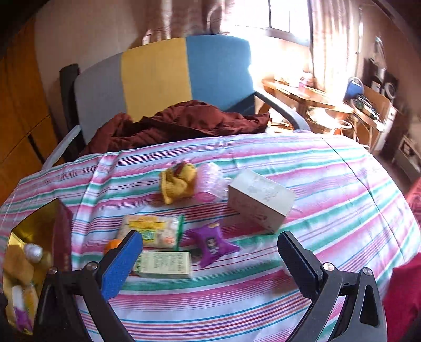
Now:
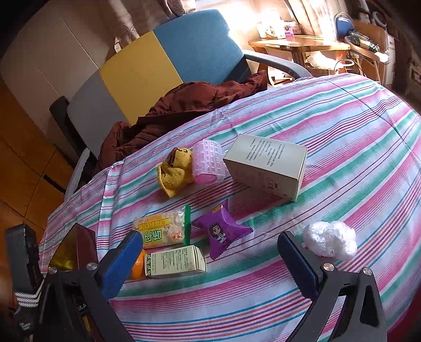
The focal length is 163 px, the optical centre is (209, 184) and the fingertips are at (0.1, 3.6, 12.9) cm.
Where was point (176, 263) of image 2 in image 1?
[168, 264]
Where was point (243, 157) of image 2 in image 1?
[245, 189]
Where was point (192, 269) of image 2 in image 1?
[184, 273]
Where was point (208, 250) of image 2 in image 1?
[197, 259]
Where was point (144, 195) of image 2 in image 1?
[137, 193]
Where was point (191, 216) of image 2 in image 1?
[183, 226]
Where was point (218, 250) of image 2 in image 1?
[208, 260]
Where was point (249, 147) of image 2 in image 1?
[251, 182]
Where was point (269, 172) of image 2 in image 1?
[265, 206]
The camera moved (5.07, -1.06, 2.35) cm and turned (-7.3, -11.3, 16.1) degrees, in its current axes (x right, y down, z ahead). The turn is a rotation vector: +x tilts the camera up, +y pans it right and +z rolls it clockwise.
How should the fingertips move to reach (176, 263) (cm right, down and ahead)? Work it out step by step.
In image 1: (168, 264)
Lens distortion: noticeable, but triangulation still works here
Without the rotation = (168, 264) rotated by (7.3, 11.3, -16.1) degrees = (221, 242)
Disparity in x = 221 - 176 = 45 px
Pixels from centre = 221 - 209 = 12 px
Depth = (focal length * move right - pixels from centre * move ahead) / disparity = (163 * 5.07 - 12 * 2.35) / 45 = (826.41 - 28.2) / 45 = 798.21 / 45 = 17.7 cm
Right of the camera: about -4.0 cm
Down from the camera: about 9.5 cm
From the fingertips = (right, down, depth) - fingertips = (-4.0, 9.5, 17.7) - (0.1, 3.6, 12.9) = (-4.1, 5.9, 4.8) cm
Between the fingers? no
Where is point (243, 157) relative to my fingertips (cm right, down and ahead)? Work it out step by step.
In image 1: (245, 189)
Lens distortion: small
Without the rotation = (245, 189) rotated by (7.3, 11.3, -16.1) degrees = (278, 152)
Disparity in x = 278 - 243 = 35 px
Pixels from centre = 278 - 209 = 69 px
Depth = (focal length * move right - pixels from centre * move ahead) / disparity = (163 * 5.07 - 69 * 2.35) / 35 = (826.41 - 162.15) / 35 = 664.26 / 35 = 19.0 cm
Right of the camera = (x - centre x) * depth / focal length = (243 - 209) * 19.0 / 163 = 4.0 cm
Down from the camera = (y - centre y) * depth / focal length = (157 - 184) * 19.0 / 163 = -3.1 cm
From the fingertips = (right, down, depth) - fingertips = (4.0, -3.1, 19.0) - (0.1, 3.6, 12.9) = (3.9, -6.7, 6.1) cm
Between the fingers? no
